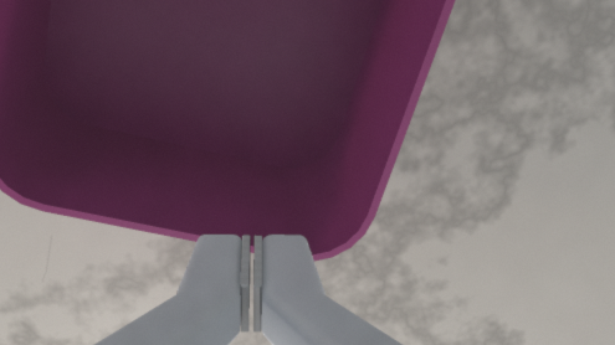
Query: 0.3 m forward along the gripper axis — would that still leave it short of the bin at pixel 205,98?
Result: no
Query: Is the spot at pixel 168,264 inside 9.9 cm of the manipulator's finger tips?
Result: no
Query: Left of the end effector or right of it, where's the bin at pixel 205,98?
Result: left
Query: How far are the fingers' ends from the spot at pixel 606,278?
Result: about 24.7 cm
